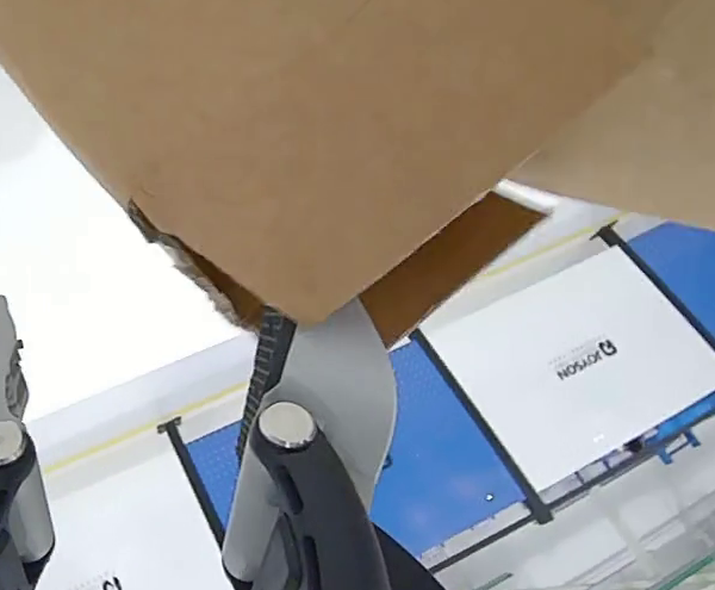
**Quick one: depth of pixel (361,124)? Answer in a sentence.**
Pixel (361,124) appears at a camera distance of 0.100 metres.

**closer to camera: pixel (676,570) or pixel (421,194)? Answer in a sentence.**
Of pixel (676,570) and pixel (421,194), the lower depth value goes to pixel (421,194).

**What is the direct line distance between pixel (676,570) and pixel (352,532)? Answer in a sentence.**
The Euclidean distance from pixel (676,570) to pixel (352,532) measures 4.404 metres.

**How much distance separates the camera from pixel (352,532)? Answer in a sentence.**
Pixel (352,532) lies at roughly 0.077 metres from the camera.

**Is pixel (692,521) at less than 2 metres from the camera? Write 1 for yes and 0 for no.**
0

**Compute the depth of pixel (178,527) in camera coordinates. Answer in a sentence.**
Along the camera's viewing axis, pixel (178,527) is 2.612 metres out.

